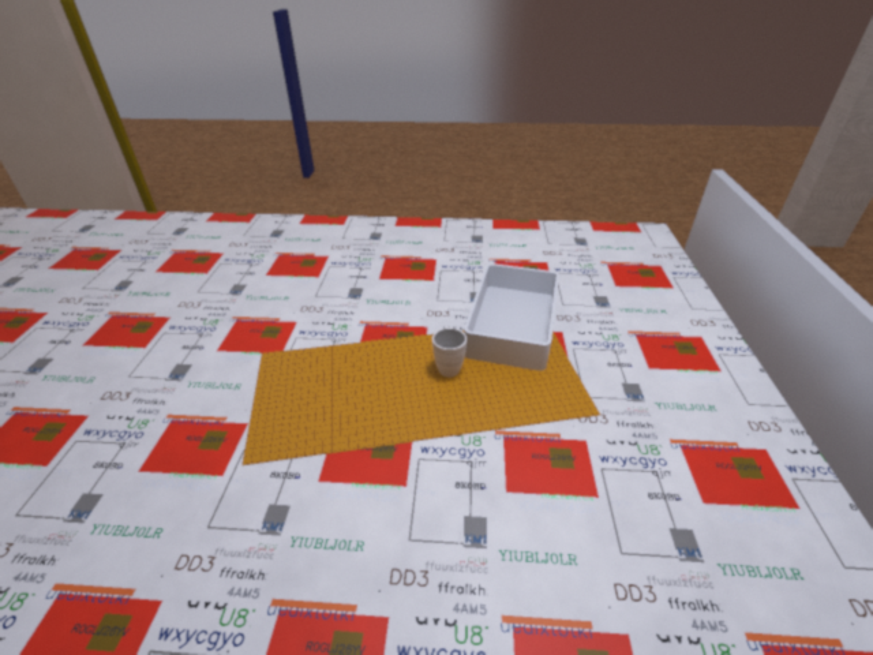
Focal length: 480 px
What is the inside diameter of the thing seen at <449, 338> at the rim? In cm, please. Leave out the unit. 4.2
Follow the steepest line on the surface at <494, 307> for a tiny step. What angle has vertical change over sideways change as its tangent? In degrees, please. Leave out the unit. 0
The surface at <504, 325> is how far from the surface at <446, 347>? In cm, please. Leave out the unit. 12.2
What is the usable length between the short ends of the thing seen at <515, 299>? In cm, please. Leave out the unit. 18.5
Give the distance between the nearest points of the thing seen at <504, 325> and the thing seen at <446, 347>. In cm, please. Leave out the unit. 1.3
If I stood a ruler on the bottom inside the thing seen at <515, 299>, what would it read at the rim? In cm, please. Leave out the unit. 4.4
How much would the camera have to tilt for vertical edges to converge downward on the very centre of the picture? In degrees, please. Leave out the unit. 52
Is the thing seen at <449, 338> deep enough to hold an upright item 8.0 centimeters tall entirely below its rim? No.
